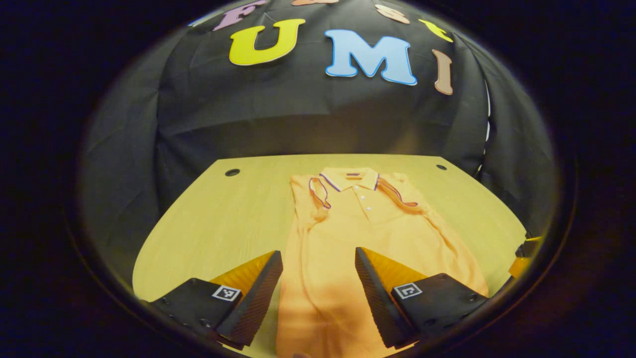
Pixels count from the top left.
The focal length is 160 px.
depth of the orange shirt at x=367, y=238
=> About 25.9 cm.
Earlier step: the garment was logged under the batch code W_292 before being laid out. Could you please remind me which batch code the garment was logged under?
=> The garment was logged under batch code W_292.
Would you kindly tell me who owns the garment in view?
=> Sorry, the photo can't show that.
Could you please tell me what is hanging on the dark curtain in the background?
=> Large colourful letters
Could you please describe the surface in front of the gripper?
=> A pale wooden tabletop
